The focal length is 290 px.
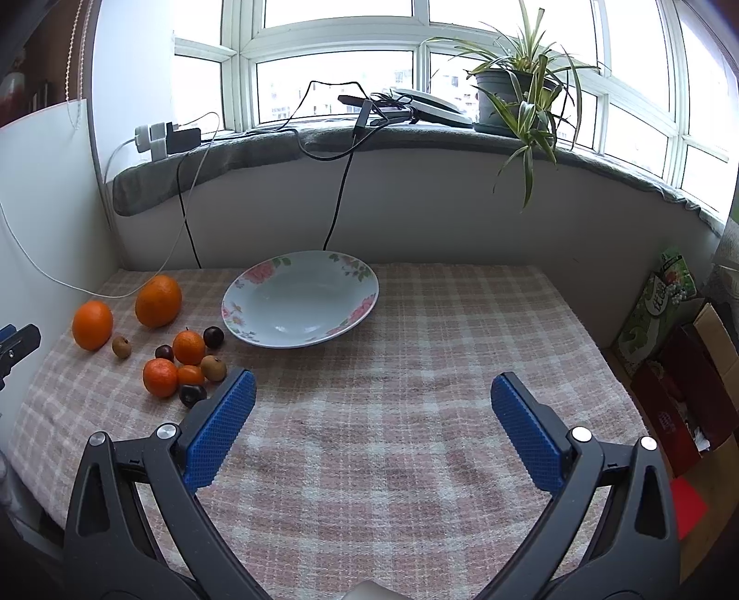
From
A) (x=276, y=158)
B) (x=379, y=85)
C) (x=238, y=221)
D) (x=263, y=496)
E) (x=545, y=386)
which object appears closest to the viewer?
(x=263, y=496)

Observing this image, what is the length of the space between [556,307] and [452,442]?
0.868 feet

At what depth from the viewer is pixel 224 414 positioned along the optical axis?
0.254 feet

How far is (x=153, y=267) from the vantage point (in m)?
0.45

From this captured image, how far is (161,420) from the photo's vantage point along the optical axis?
0.20 meters

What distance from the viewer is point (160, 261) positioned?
44.2cm

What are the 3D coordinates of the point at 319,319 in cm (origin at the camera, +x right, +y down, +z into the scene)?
(-5.9, 2.9, 32.5)

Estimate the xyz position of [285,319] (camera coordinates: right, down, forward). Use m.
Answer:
(-0.101, 0.030, 0.325)

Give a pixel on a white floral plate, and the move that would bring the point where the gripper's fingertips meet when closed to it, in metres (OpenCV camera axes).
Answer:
[300, 300], offset (-0.089, -0.028, 0.223)

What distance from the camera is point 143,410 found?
210mm

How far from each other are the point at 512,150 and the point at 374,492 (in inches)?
17.16

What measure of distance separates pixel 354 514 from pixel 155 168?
53.6 cm

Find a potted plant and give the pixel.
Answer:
[513, 102]

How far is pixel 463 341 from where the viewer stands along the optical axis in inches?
11.78

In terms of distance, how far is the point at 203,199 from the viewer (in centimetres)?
37.3

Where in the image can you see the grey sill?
(370, 143)

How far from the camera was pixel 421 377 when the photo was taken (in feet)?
0.86

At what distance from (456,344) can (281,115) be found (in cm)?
118.2

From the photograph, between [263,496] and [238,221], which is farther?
[238,221]

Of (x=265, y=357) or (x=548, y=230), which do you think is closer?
(x=265, y=357)
